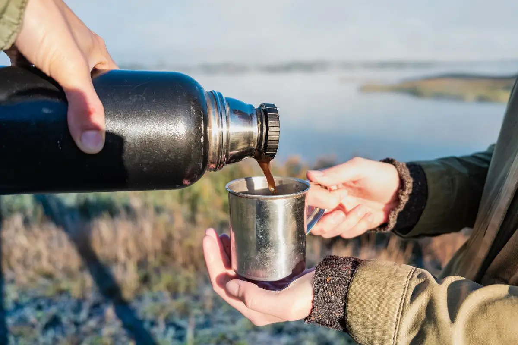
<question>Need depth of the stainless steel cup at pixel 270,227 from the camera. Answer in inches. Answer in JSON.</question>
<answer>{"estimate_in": 23.1}</answer>
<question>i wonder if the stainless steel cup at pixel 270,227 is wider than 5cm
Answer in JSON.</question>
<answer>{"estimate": true}</answer>
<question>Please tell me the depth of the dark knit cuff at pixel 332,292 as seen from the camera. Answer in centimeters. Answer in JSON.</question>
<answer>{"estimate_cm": 54.4}</answer>
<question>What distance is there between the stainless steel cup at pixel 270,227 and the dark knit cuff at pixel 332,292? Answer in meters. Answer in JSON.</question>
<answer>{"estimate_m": 0.084}</answer>
